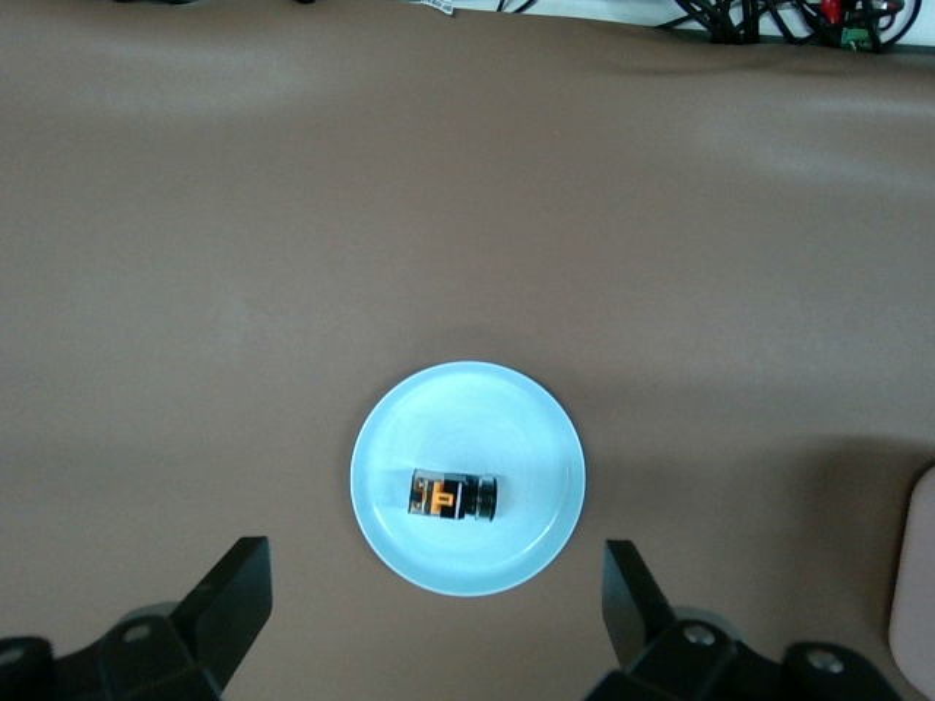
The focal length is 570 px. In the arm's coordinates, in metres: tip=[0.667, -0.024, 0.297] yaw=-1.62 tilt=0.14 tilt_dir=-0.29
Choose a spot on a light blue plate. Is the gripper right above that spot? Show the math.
Light blue plate: pixel (462, 416)
Going straight down, the gripper lands at: (448, 449)
Offset right in the picture ≈ 0.011 m
Offset up in the picture ≈ 0.027 m
Picture right, in the arm's axes = (cos(yaw), sin(yaw)) = (cos(-1.62), sin(-1.62)) = (-0.049, -0.999)
Picture up, in the arm's axes = (-sin(yaw), cos(yaw)) = (0.999, -0.049)
Move = offset right * picture right + offset up * picture up = 0.011 * (-0.049, -0.999) + 0.027 * (0.999, -0.049) = (0.026, -0.012) m
Target = tip + move = (0.667, -0.024) + (0.026, -0.012) = (0.693, -0.036) m
Distance to move = sqrt(0.026^2 + (-0.012)^2) = 0.029 m
Lined up (within 0.02 m)? 0.029 >= 0.02, so no
